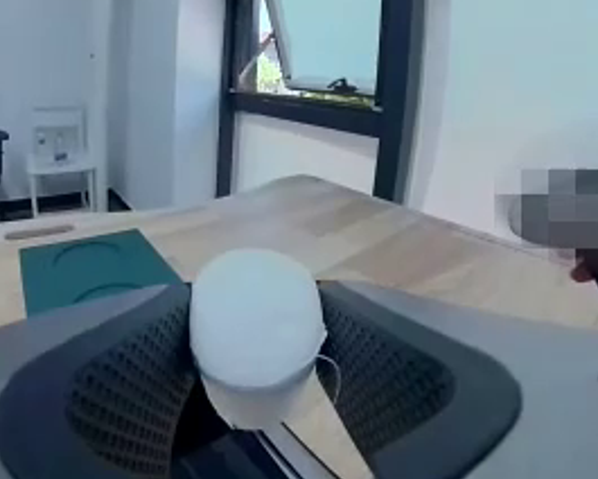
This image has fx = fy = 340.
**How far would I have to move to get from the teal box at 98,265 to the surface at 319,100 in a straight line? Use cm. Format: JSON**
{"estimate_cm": 107.0}

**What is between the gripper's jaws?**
A rounded white object

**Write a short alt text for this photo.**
A dark gripper with a rounded white object between its jaws above a wooden table in a white-walled room.

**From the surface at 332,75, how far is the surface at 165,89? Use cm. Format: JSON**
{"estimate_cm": 81.9}

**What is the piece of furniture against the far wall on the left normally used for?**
Sitting on

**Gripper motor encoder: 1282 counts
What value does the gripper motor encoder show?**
1282 counts

